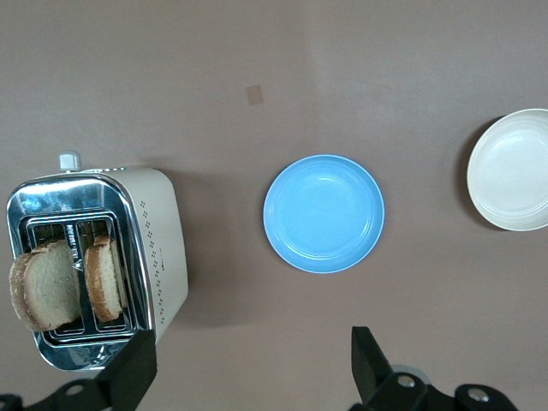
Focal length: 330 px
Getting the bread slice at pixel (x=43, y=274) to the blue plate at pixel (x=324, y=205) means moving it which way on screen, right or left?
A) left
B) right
B)
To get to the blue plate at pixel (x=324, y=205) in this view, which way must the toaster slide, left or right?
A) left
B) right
B)
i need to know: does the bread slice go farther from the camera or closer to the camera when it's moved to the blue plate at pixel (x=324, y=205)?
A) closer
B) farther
B)
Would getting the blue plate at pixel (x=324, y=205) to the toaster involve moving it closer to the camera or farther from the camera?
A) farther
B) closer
B)
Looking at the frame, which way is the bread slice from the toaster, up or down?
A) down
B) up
A)
